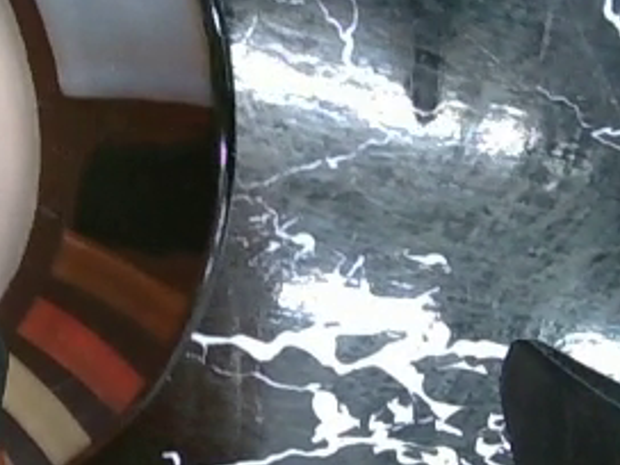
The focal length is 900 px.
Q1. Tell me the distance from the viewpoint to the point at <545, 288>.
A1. Estimated at 20.0cm.

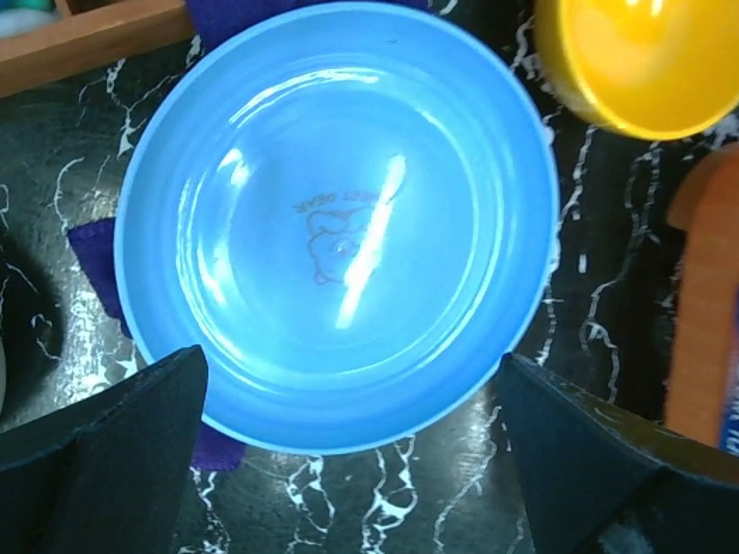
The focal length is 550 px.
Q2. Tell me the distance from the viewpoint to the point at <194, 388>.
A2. Estimated at 13.8cm.

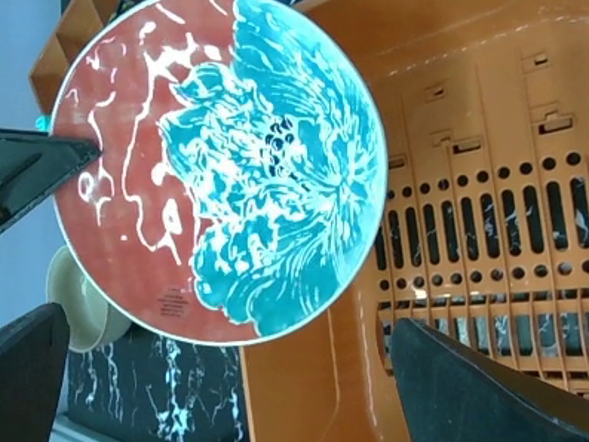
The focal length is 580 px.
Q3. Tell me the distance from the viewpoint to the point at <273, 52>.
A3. Estimated at 33.5cm.

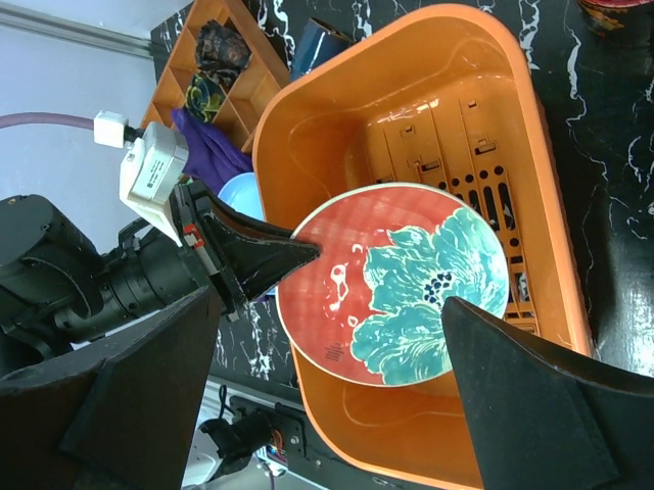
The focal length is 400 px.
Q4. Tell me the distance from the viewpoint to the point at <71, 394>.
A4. Estimated at 6.6cm.

